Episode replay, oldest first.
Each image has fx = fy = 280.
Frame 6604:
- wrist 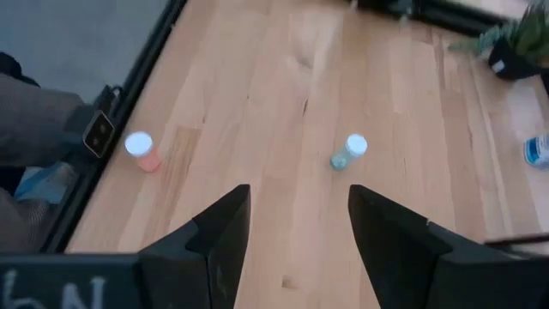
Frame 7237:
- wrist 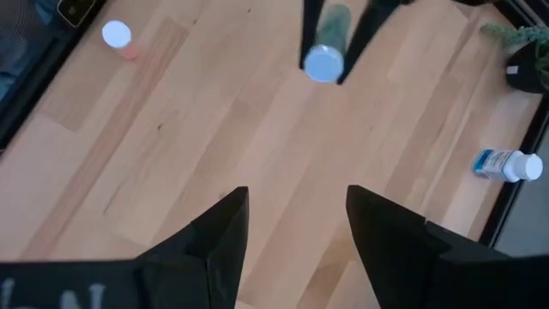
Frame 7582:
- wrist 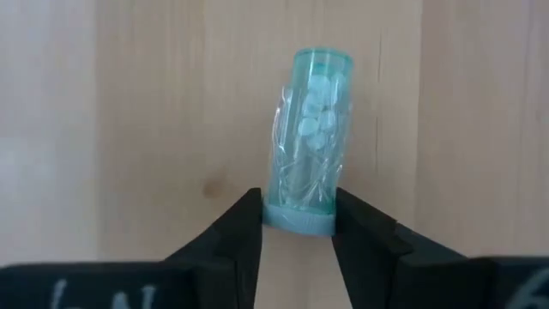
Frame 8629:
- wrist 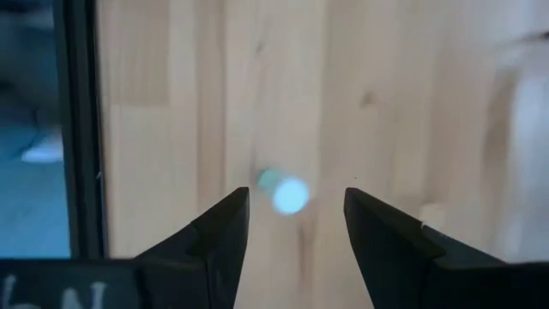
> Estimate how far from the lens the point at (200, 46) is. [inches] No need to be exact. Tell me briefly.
9 inches or so.
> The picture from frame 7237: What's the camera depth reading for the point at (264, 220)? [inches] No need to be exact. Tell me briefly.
Looks like 16 inches.
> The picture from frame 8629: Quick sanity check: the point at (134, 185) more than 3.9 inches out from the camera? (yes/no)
Yes
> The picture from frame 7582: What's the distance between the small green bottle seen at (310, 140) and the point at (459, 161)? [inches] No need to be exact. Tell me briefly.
Approximately 3 inches.
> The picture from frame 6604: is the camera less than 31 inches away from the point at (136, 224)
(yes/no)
Yes
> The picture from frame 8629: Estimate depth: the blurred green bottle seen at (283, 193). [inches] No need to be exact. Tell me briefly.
Approximately 8 inches.
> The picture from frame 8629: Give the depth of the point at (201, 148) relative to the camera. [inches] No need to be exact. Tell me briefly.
10 inches, roughly.
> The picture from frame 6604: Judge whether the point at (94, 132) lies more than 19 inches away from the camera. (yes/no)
No
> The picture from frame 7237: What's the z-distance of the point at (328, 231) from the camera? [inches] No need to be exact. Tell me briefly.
It's 17 inches away.
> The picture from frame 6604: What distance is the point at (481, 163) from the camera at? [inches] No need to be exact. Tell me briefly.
About 18 inches from the camera.
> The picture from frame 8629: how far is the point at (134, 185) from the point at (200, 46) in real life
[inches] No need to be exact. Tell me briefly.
I'd say 5 inches.
